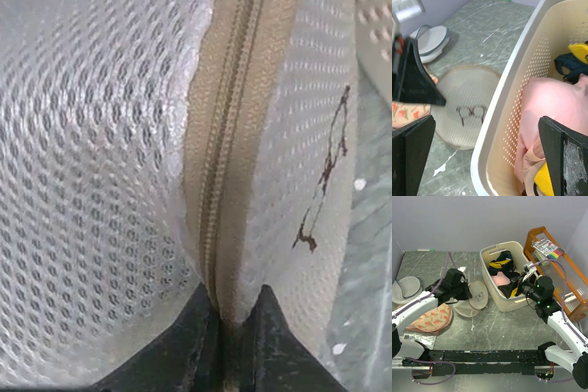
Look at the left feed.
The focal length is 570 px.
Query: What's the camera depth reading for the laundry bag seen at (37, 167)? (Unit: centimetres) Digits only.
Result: 11.5
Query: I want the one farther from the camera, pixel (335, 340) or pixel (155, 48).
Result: pixel (335, 340)
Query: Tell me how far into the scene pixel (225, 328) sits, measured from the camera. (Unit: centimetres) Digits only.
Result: 10.9
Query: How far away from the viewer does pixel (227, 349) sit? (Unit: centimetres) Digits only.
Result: 10.5
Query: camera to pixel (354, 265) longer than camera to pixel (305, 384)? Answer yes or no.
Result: Yes.
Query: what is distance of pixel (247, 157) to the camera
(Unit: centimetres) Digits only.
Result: 10.1
